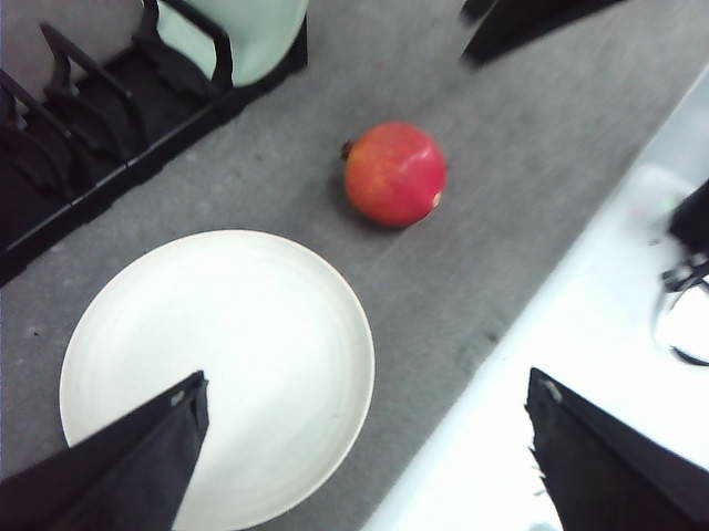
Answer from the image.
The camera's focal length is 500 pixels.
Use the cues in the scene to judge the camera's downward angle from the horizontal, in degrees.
Approximately 64°

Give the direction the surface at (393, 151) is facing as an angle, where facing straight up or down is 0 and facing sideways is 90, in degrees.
Approximately 4°

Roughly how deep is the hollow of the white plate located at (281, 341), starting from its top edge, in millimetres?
Approximately 20 mm

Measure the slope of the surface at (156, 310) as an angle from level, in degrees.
Approximately 19°

